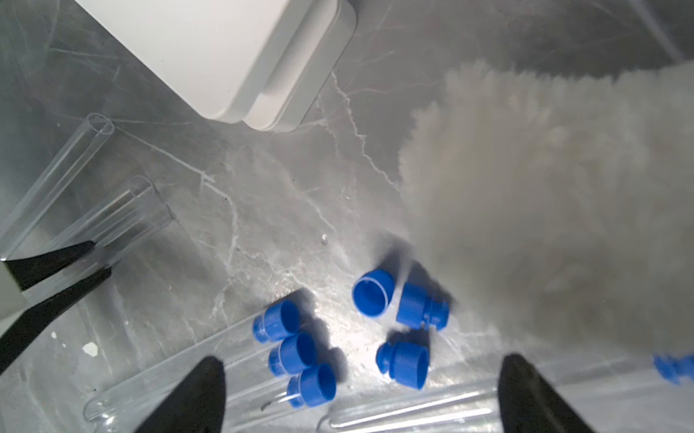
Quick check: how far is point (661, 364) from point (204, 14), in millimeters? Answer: Roughly 195 millimeters.
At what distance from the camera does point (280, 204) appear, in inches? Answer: Approximately 7.4 inches.
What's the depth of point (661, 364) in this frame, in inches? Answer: I'd say 5.2 inches.
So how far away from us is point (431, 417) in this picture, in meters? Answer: I'd estimate 0.172 meters.
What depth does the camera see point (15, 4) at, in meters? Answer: Depth: 0.247 meters.
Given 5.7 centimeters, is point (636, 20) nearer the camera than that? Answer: no
